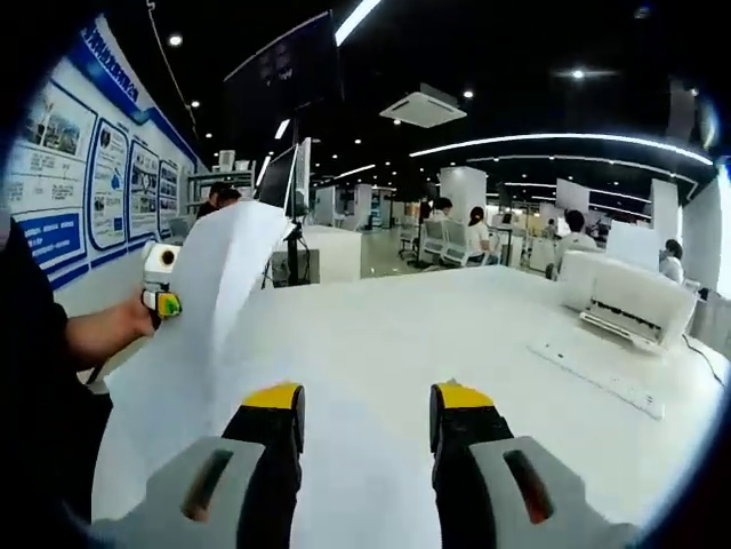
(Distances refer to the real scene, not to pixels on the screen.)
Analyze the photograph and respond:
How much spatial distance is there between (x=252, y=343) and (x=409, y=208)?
504.2 centimetres

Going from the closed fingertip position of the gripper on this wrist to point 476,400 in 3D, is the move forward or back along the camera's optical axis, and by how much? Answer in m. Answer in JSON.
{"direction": "back", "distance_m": 0.046}

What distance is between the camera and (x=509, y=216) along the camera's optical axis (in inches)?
114.67

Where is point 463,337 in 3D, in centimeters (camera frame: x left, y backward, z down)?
(-15.5, -35.7, 9.7)

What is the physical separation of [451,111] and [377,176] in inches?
106.21

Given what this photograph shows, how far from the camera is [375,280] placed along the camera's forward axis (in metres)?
0.659

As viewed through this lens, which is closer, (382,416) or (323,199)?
(382,416)

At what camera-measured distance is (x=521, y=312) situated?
0.452 m

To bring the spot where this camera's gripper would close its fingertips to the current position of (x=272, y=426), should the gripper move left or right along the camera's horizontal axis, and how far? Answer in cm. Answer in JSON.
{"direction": "left", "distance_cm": 4.4}

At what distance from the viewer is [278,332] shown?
35.5cm

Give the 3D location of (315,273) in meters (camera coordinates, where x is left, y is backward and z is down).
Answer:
(0.439, -2.045, -0.034)

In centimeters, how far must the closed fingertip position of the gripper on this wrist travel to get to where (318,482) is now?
10.7

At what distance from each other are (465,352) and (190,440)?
35.3 centimetres

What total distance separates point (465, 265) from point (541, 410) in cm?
288.8

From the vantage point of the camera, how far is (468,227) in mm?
2838

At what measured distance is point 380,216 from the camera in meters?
5.250

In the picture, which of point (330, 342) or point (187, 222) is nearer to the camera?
point (330, 342)

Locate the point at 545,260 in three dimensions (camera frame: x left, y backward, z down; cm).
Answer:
(-378.0, -405.8, -37.5)

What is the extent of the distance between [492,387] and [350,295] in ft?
1.194

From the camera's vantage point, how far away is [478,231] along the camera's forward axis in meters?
2.870

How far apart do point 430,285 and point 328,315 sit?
0.319 m

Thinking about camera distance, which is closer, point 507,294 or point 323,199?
point 507,294

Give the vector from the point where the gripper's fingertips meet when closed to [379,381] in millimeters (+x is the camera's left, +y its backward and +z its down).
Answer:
(-4, -129, 63)

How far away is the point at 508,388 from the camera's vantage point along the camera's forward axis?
22.9cm

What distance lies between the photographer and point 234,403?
0.644 feet

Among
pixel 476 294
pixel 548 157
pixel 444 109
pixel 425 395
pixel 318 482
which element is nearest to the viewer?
pixel 318 482

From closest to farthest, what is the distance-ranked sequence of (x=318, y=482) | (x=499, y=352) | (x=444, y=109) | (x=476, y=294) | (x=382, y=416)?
(x=318, y=482) < (x=382, y=416) < (x=499, y=352) < (x=476, y=294) < (x=444, y=109)
